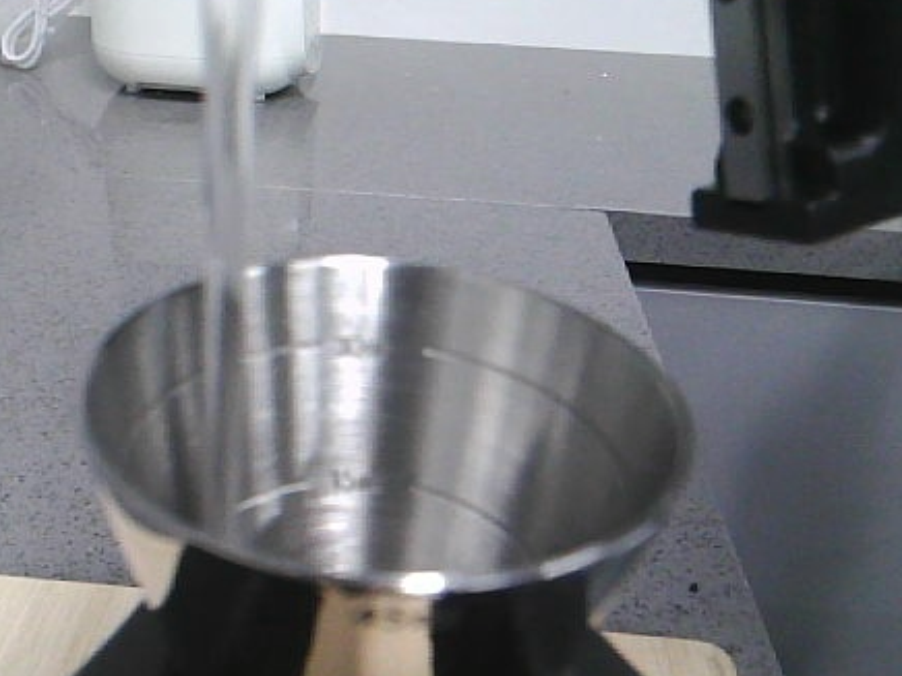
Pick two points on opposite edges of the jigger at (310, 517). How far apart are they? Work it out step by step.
Physical size: about 4.7 cm
Edge pixels: (89, 385), (563, 669)
Size in the image = sqrt((563 - 89)^2 + (669 - 385)^2) = 553 px
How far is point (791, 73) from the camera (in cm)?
10.7
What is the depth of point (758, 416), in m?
0.806
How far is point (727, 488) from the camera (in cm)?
84.0
